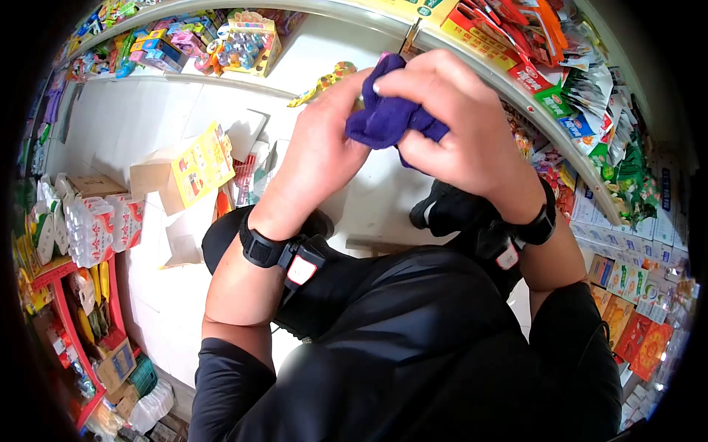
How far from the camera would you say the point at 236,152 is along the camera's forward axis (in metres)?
0.73

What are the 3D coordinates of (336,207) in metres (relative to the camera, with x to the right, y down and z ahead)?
(-0.082, -0.066, 0.825)

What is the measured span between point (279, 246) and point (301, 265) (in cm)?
3.0

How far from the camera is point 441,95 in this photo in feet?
0.37

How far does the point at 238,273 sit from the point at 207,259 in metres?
0.13

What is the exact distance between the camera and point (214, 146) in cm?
61.7

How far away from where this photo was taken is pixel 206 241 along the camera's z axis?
313mm

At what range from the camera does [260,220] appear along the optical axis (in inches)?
8.15

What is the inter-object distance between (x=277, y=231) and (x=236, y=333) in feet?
0.48

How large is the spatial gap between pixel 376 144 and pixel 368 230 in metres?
0.70

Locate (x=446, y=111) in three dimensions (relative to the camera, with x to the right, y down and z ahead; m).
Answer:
(0.052, -0.069, 0.117)

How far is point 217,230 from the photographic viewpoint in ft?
1.02

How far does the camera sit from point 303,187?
193 mm

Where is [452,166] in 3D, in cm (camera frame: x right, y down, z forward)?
(6.7, -4.2, 14.9)

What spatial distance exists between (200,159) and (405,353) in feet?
2.76

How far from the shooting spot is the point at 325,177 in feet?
0.63

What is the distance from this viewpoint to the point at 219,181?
2.173 feet
